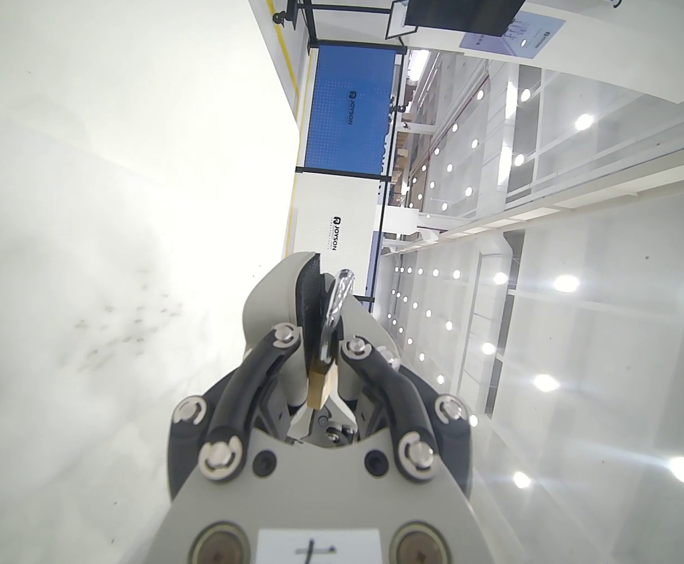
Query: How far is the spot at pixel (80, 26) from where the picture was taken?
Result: About 11 centimetres
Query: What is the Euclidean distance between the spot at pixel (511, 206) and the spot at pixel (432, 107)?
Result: About 420 centimetres
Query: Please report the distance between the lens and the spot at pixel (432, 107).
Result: About 827 centimetres
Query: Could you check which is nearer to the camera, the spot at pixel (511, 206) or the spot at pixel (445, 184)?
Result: The spot at pixel (511, 206)
